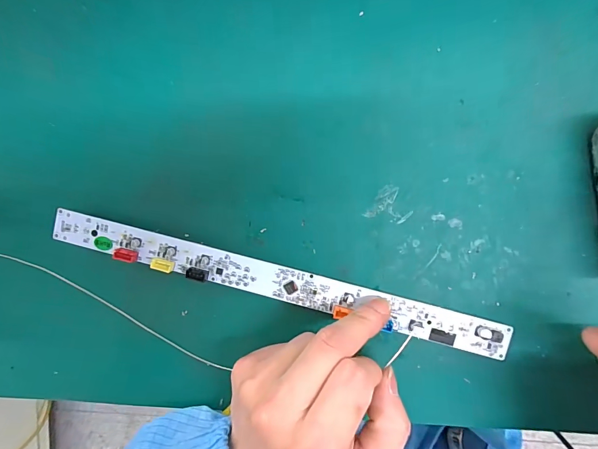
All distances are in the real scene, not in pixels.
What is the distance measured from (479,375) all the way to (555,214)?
10.8cm

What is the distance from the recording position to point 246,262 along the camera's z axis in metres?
0.220

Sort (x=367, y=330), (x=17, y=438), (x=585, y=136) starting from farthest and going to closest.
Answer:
1. (x=17, y=438)
2. (x=585, y=136)
3. (x=367, y=330)

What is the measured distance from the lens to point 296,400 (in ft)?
0.539

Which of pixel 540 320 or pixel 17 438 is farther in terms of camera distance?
pixel 17 438

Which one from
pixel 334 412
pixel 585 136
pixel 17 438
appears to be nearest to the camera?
pixel 334 412

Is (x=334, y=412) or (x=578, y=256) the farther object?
(x=578, y=256)

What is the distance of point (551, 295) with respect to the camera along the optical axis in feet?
0.727

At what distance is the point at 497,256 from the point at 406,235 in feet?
0.178

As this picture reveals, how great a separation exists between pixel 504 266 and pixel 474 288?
0.022 metres

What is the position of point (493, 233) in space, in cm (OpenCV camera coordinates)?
(11.6, 0.6, 22.0)

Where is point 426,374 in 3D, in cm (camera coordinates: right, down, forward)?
(8.0, 9.6, 23.0)

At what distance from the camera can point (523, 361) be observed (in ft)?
0.735

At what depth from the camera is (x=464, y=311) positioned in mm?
223

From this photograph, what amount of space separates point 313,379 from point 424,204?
4.83 inches

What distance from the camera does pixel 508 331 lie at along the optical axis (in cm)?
21.6

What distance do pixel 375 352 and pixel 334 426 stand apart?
7.8 cm

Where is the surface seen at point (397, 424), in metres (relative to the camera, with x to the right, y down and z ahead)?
(0.050, 0.103, 0.185)

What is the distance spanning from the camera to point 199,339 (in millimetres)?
234

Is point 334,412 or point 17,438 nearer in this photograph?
point 334,412

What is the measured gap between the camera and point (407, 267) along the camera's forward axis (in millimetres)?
224

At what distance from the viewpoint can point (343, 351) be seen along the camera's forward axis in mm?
177

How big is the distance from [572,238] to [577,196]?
0.024 m
